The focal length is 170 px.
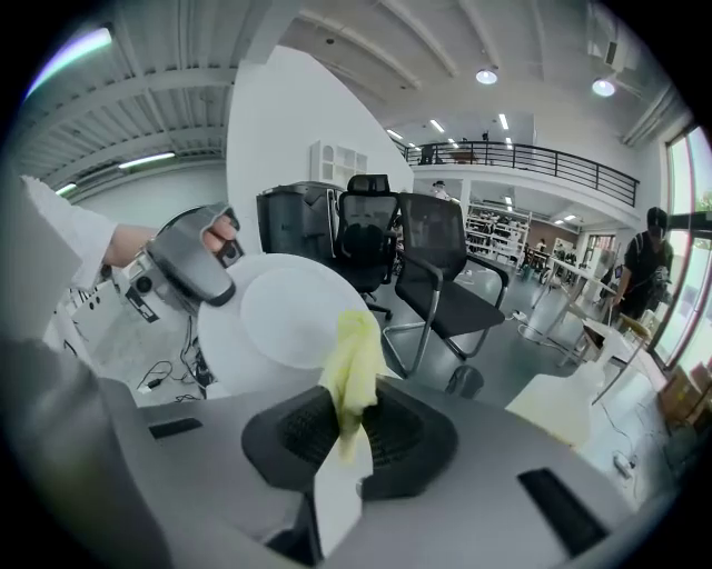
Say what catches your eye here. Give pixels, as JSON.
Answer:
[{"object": "cloth", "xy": [353, 371]}]

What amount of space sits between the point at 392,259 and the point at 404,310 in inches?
26.16

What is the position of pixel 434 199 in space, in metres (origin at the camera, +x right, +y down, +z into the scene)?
(0.499, -0.574, 0.931)

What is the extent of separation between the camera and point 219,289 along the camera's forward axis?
0.085 m

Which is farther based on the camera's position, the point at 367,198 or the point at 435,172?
the point at 435,172

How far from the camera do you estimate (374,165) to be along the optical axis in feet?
9.195

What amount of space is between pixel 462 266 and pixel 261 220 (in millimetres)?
1726

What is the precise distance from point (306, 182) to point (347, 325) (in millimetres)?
1425

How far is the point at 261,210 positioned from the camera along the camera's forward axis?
1375 millimetres

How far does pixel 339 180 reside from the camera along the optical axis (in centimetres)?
242.5

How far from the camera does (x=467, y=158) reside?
3.849 m

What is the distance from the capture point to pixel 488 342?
1.179m

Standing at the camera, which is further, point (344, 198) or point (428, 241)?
point (344, 198)

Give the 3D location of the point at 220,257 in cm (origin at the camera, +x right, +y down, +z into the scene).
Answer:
(-11.6, -2.8, 12.0)

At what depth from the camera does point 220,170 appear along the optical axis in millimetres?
2576

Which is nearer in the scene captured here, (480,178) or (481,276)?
(481,276)

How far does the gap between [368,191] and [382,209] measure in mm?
202

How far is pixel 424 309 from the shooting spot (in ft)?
2.410
